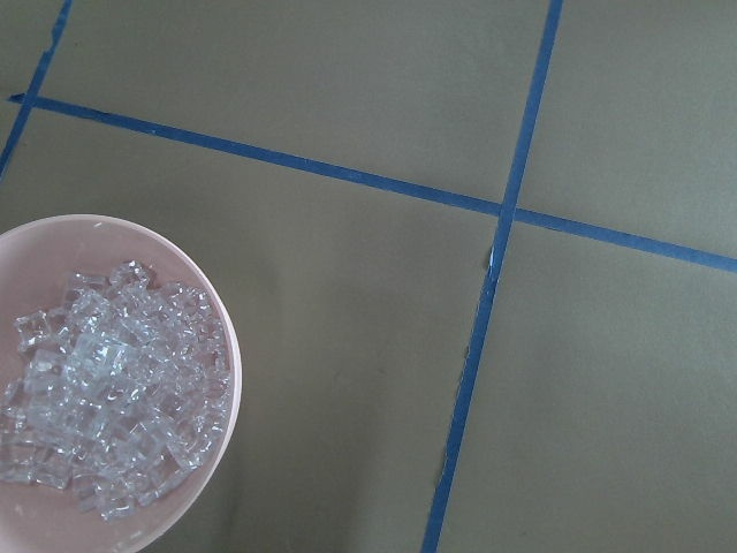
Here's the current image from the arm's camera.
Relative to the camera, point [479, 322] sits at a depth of 15 in.
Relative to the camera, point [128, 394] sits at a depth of 14 in.
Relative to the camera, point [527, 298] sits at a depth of 15 in.
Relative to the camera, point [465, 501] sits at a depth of 15 in.
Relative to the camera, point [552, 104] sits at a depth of 17 in.
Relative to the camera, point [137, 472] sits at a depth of 14 in.
